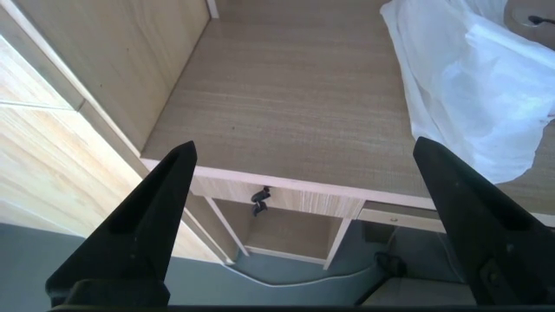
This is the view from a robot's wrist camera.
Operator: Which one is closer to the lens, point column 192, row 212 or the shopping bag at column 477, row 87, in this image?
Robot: shopping bag at column 477, row 87
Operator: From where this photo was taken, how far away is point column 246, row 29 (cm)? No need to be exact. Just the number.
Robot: 53
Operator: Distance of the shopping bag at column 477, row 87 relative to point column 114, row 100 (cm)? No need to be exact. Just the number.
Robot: 39
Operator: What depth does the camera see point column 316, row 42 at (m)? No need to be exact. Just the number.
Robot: 0.50
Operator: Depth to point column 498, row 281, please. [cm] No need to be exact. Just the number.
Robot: 8
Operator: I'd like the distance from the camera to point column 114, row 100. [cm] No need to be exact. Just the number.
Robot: 33
